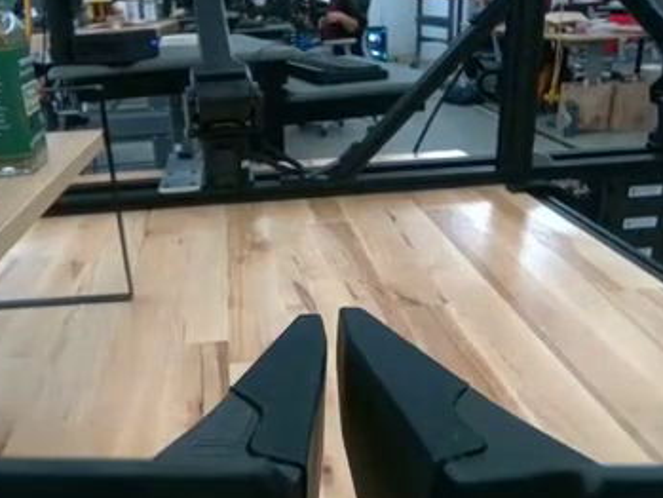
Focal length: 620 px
Pixel (420,25) lies at roughly 493.3cm from the camera.
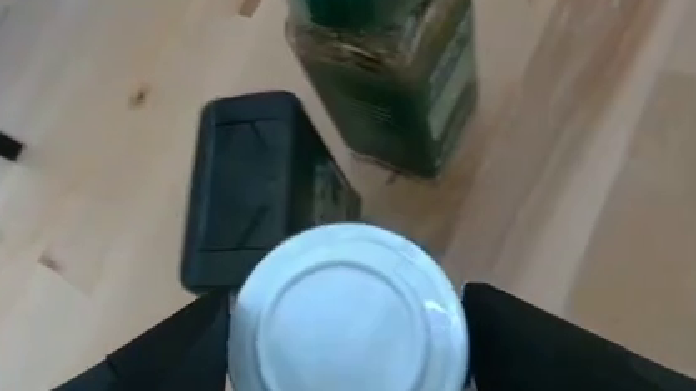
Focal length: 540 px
Pixel (242,182) lies at roughly 14.2cm from the camera.
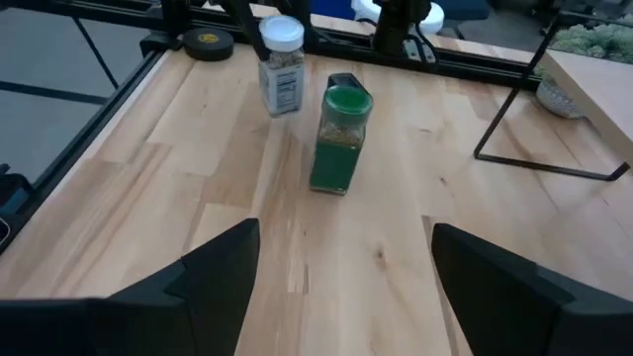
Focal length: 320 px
The black tape roll at (207,42) lies at roughly 49.9cm from the camera.
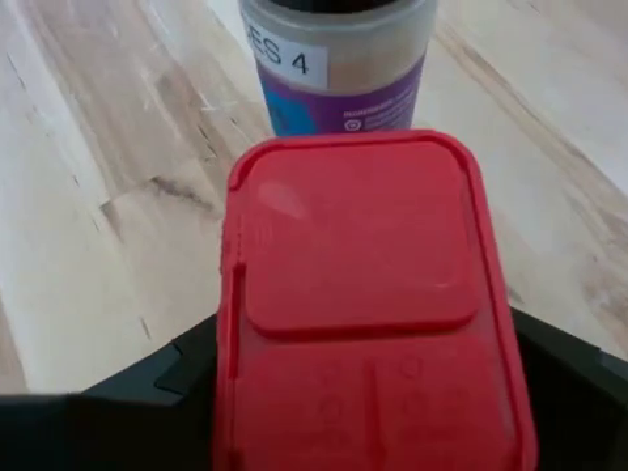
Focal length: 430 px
The lid at (363,283) lies at roughly 7.1cm from the camera.
